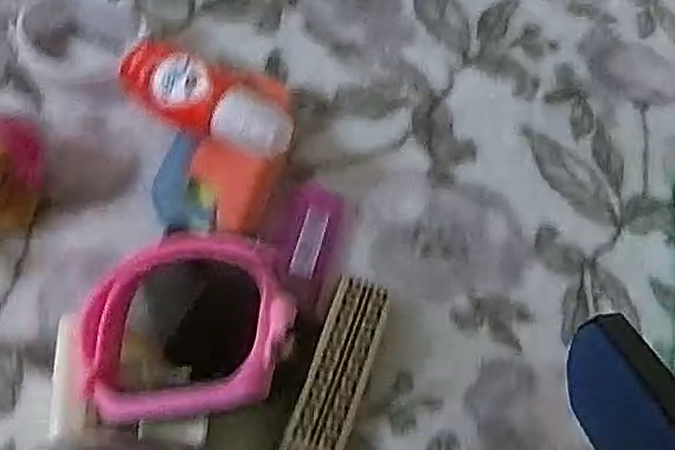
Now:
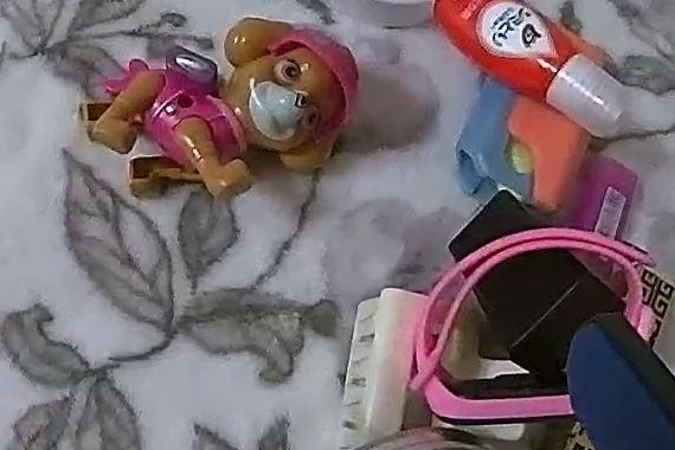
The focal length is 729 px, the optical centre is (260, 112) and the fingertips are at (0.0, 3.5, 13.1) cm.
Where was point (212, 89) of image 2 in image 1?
out of view
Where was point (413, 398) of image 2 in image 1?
[89, 406]
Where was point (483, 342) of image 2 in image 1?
[166, 358]
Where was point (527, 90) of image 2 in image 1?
[201, 134]
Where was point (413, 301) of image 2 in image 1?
[74, 321]
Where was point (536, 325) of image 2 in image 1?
[178, 329]
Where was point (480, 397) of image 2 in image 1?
[136, 397]
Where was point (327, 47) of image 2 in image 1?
[4, 124]
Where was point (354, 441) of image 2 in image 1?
[38, 449]
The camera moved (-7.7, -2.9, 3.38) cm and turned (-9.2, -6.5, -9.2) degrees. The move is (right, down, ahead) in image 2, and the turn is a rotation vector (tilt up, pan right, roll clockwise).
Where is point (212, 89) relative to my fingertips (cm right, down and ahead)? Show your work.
Same point in image 1: out of view, so can't triangulate
Estimated depth ≈ 21.9 cm
Right of the camera = (x - centre x) * depth / focal length = (212 - 260) * 21.9 / 729 = -1.4 cm
Down from the camera = (y - centre y) * depth / focal length = (89 - 112) * 21.9 / 729 = -0.7 cm
Offset = (right, down, depth) - fingertips = (-1.4, -0.7, 21.9) - (0.0, 3.5, 13.1) = (-1.4, -4.2, 8.8) cm
Between the fingers? no
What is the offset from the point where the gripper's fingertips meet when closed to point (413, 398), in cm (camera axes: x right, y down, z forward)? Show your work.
Same point in image 1: (89, 406)
Lens distortion: too large to triangulate
Estimated depth ≈ 18.2 cm
Right of the camera ≈ 4.1 cm
Down from the camera ≈ 7.7 cm
Offset = (right, down, depth) - fingertips = (4.1, 7.7, 18.2) - (0.0, 3.5, 13.1) = (4.1, 4.2, 5.1) cm
Between the fingers? no
